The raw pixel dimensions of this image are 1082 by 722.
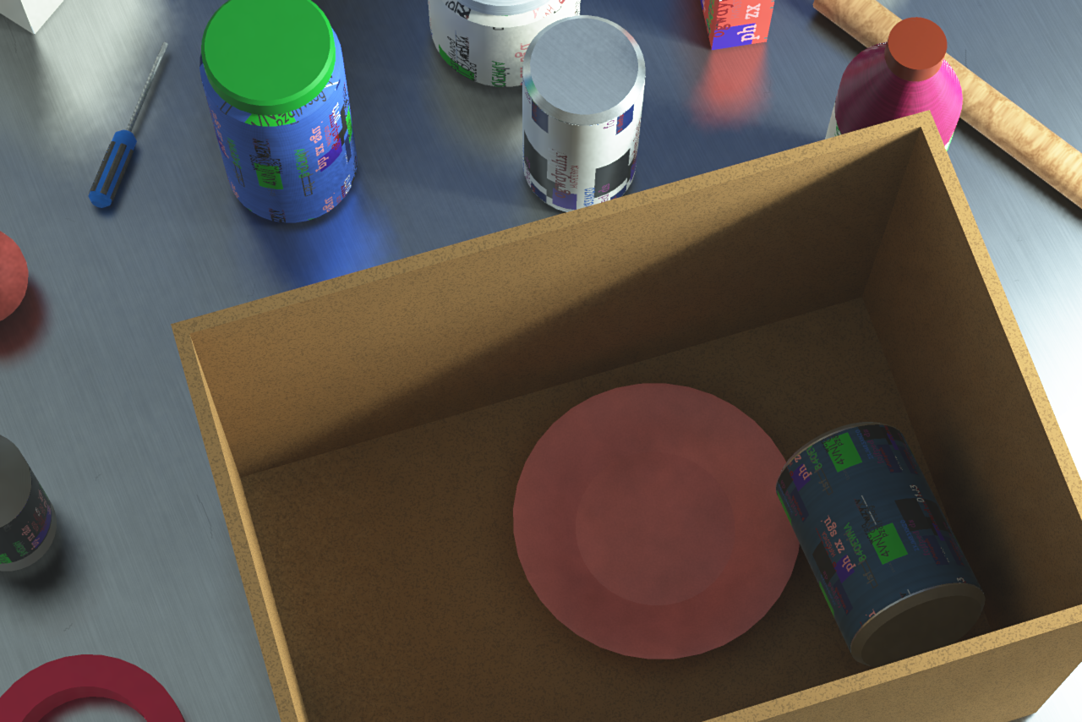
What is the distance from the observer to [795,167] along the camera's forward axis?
3.842 feet

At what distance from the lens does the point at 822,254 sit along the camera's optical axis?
1.293 metres

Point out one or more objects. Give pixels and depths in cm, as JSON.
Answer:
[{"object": "jar", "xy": [279, 106], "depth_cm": 125.7}, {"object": "can", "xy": [581, 112], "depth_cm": 128.2}]

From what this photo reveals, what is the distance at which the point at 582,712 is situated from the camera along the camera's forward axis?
50.71 inches

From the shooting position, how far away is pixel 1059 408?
135.4 cm

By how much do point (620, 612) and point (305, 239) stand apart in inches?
11.25

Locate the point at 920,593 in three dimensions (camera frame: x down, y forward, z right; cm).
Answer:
(11.5, 120.0, 18.9)

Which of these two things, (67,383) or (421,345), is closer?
(421,345)

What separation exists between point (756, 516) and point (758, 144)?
232 mm

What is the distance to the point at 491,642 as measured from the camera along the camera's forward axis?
130.1 centimetres

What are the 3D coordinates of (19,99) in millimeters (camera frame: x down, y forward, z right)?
(-154, 1418, -306)

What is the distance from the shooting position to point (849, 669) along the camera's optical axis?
4.256 ft

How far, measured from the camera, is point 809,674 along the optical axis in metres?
1.296

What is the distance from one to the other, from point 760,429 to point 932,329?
0.122m

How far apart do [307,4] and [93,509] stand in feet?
0.989

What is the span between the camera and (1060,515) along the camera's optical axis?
1.130 metres
